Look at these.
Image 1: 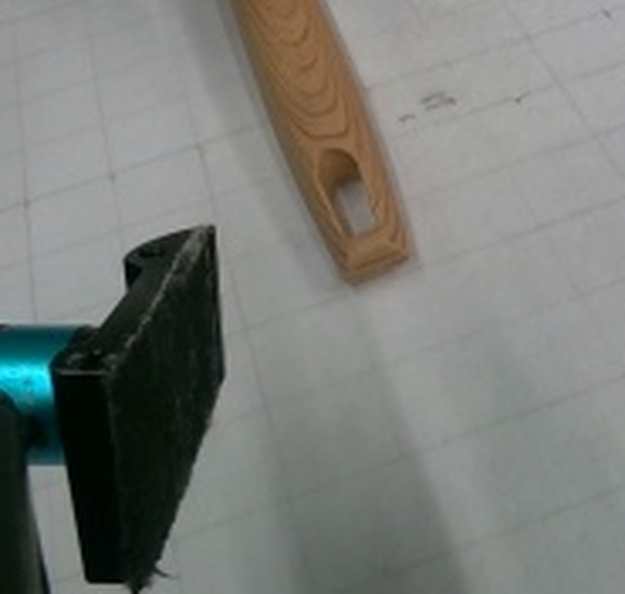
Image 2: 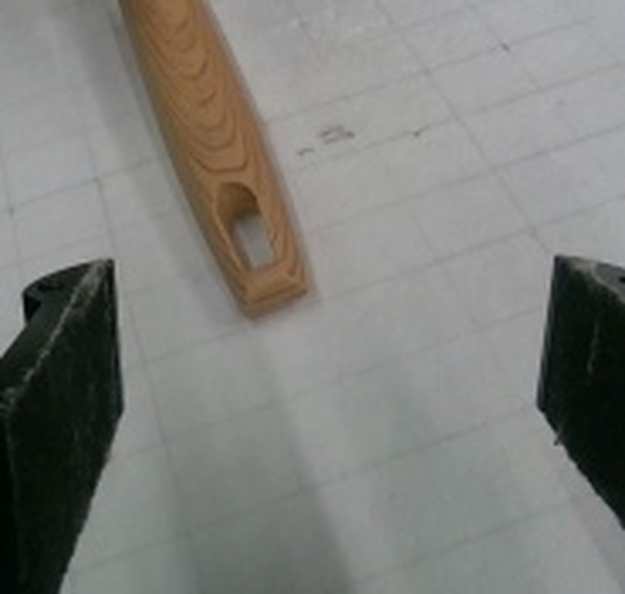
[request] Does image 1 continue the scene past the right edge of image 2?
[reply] No
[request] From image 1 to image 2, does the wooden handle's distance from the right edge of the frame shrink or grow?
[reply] Grow
